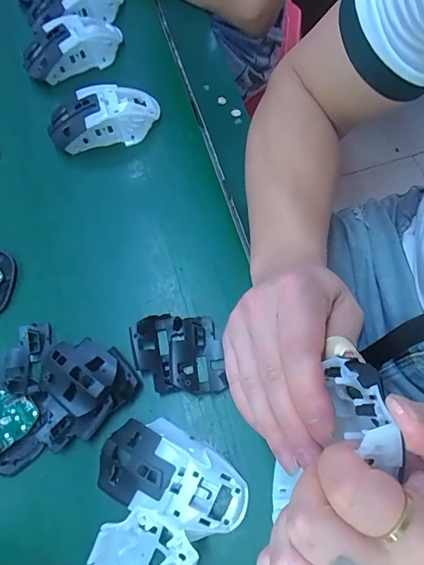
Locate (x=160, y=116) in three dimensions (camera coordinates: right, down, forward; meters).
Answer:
(-0.055, -0.179, 0.465)

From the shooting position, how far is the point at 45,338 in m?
0.383

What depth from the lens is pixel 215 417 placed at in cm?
34.3

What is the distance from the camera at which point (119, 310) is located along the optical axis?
0.384 metres

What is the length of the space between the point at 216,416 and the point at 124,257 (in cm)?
17.5

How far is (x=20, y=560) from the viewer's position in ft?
1.039

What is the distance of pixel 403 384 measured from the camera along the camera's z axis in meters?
0.407

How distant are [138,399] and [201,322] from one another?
85mm

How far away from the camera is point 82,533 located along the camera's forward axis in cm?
31.7

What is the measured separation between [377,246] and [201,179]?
20.8 cm

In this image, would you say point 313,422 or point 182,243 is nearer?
point 313,422

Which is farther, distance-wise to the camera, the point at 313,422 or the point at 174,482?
the point at 174,482

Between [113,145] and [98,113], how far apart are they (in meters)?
0.037

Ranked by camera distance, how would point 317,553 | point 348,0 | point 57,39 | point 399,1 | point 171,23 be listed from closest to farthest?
point 317,553, point 399,1, point 348,0, point 57,39, point 171,23

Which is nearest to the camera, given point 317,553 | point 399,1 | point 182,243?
point 317,553

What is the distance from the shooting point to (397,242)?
0.441 m

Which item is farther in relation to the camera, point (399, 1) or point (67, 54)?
point (67, 54)

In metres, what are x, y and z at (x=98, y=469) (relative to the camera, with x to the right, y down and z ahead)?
(-0.090, 0.149, 0.331)

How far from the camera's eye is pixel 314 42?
36.6 centimetres

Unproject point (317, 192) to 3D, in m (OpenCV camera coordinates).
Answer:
(0.085, -0.072, 0.329)

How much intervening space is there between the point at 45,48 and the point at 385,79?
365 mm

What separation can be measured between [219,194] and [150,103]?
129 mm

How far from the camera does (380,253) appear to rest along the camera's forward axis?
44.7 cm
